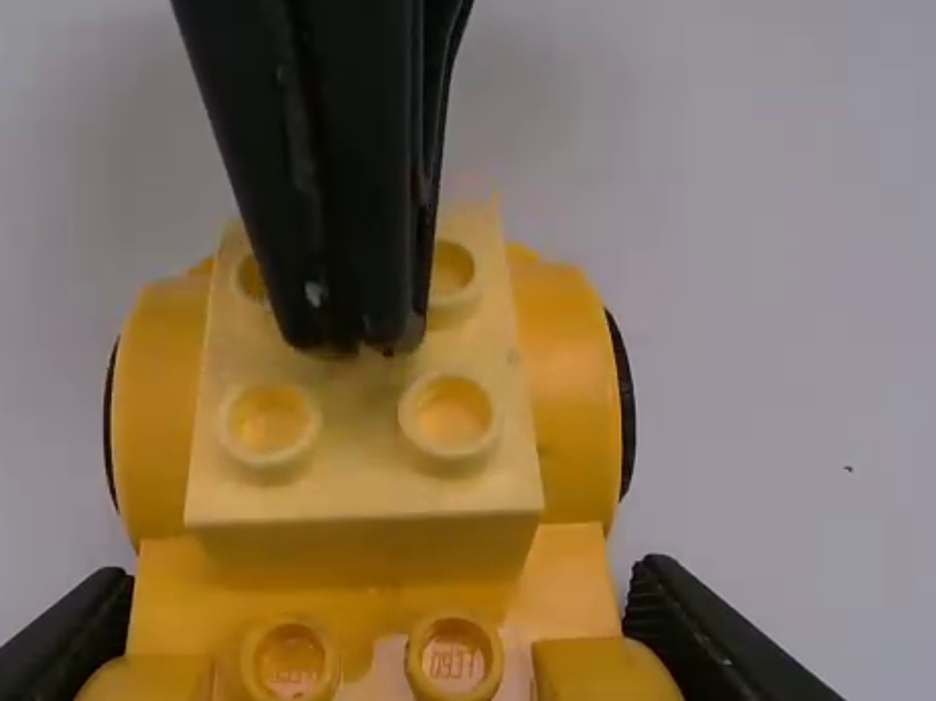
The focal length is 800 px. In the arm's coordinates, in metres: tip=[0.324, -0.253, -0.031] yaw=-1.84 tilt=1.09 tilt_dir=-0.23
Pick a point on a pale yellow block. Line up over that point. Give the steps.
Pale yellow block: at (362, 462)
Spot straight below the gripper: (382, 610)
Offset right in the image ≈ 0.001 m
Offset up in the image ≈ 0.002 m
Image right, in the arm's axes = (cos(yaw), sin(yaw)) = (cos(-1.84), sin(-1.84)) = (-0.266, -0.964)
Image up, in the arm's axes = (-sin(yaw), cos(yaw)) = (0.964, -0.266)
Move = offset right × image right + offset up × image up = 0.001 × (-0.266, -0.964) + 0.002 × (0.964, -0.266) = (0.002, -0.001) m
Goal = tip + move = (0.324, -0.253) + (0.002, -0.001) = (0.326, -0.254) m
Distance to move = √(0.002² + (-0.001)²) = 0.002 m
Lined up before moving (within 0.02 m)? 0.002 < 0.02, so yes
